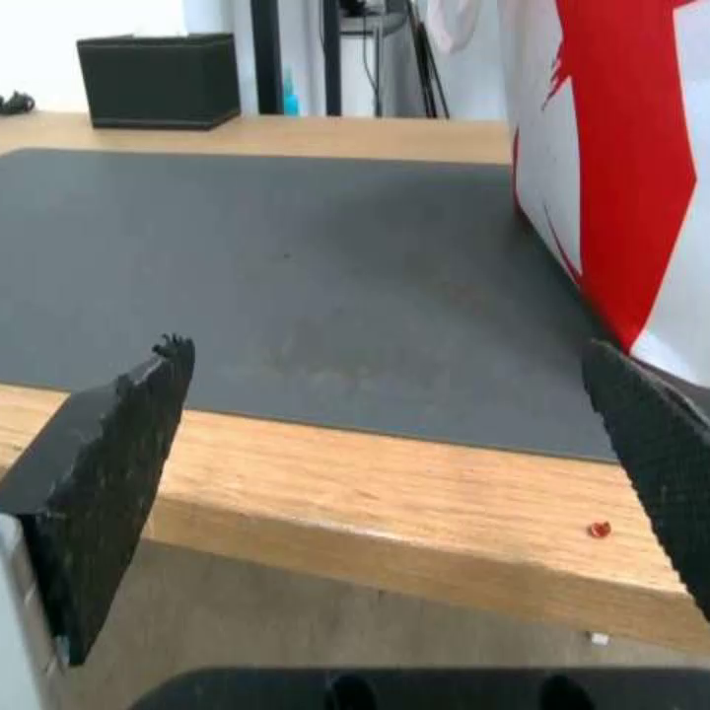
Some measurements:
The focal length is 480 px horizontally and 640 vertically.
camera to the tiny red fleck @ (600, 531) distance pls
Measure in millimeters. 204mm.
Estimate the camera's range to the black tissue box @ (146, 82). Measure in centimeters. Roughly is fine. 71cm.
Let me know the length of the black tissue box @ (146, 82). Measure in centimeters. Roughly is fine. 23cm.
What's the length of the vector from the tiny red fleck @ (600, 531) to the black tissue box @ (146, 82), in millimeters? 753mm.
